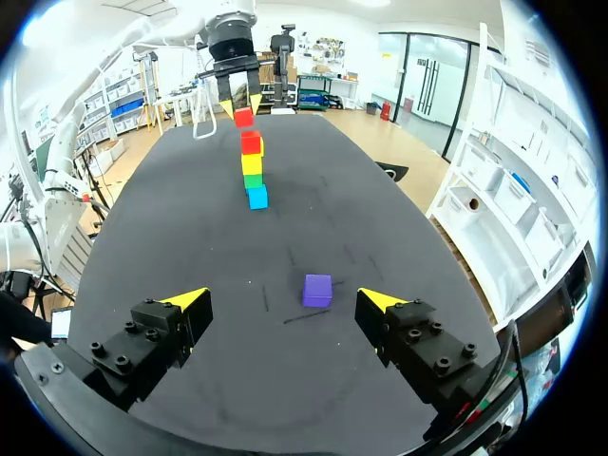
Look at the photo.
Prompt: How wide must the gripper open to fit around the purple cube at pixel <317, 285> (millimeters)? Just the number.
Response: 31

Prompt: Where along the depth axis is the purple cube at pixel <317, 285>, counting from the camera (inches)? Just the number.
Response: 8.4

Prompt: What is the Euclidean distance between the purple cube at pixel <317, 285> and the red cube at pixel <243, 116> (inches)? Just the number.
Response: 10.8

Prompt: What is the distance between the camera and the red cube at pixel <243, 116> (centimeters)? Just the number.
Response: 28.7

